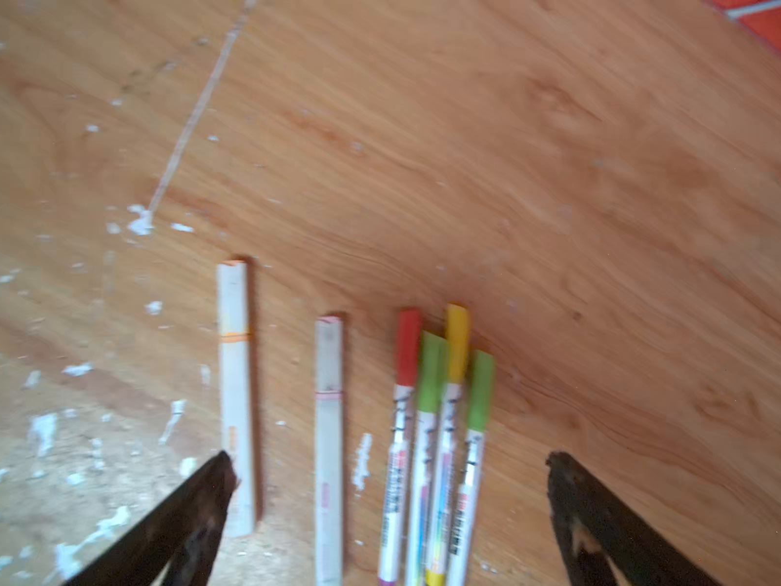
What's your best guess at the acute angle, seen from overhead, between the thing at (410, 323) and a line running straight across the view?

Around 89°.

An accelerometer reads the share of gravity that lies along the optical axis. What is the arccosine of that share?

Around 11°.

